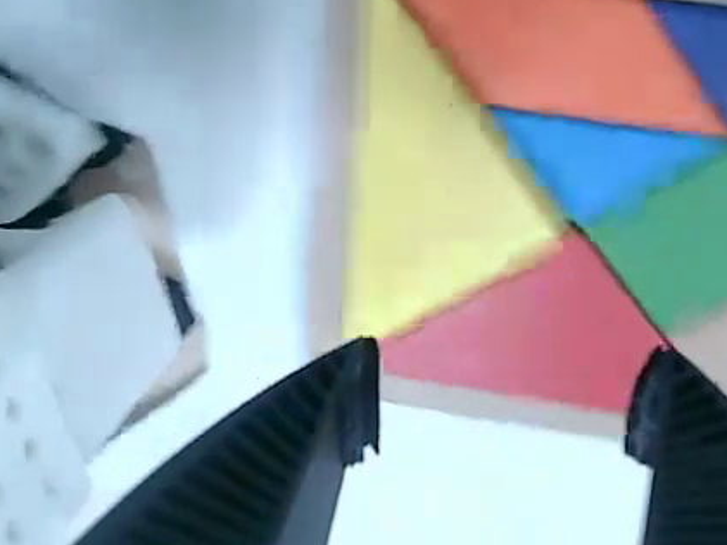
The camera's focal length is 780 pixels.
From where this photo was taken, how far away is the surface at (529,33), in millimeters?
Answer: around 159 mm
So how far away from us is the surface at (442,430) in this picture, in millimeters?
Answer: around 228 mm
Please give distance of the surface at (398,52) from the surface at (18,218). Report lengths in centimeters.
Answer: around 10 cm
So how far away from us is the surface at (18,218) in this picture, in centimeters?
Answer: around 19 cm
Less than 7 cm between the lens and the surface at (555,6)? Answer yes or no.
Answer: no
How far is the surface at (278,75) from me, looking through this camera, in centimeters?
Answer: around 18 cm
